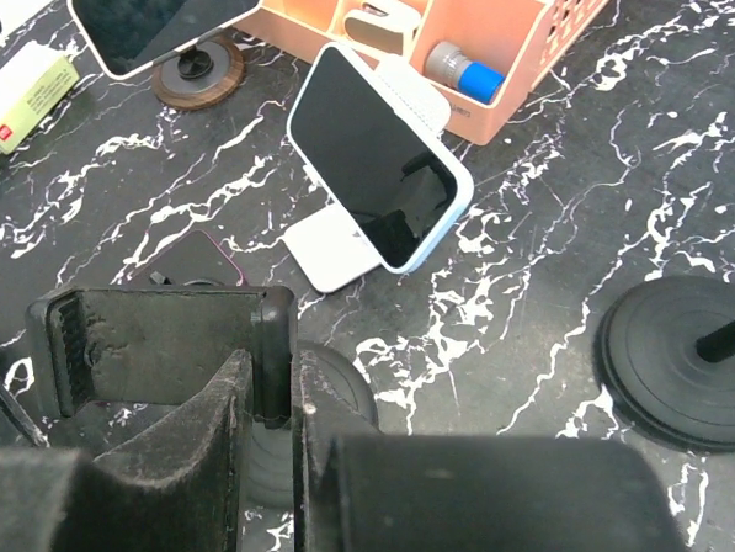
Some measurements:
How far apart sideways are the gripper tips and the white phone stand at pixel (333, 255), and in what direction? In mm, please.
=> 35 mm to the right.
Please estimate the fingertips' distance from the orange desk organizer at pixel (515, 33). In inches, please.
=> 14.5 in.
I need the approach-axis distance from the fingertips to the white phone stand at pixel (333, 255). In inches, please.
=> 7.9 in.
